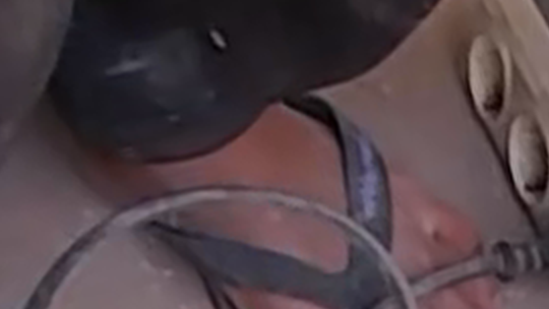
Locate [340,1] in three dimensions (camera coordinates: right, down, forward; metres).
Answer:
(0.019, -0.045, 0.427)

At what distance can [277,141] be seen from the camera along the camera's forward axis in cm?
59.4

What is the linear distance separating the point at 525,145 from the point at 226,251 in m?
0.152

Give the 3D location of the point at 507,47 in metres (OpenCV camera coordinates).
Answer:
(0.102, -0.047, 0.637)

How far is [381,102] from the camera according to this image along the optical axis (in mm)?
704

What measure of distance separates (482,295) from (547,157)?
8.2 centimetres

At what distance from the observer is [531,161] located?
0.635 m

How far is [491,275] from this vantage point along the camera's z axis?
58.3 cm

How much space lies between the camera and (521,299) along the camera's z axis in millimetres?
614

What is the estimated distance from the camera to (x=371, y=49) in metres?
0.452

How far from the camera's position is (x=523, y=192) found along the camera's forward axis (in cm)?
64.4

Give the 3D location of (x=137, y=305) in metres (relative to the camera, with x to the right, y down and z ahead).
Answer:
(-0.057, 0.063, 0.607)

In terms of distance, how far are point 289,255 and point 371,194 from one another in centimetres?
4.6

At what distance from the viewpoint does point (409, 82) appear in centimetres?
70.7

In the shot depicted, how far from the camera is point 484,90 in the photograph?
67.1 cm

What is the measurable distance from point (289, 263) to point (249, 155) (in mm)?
49
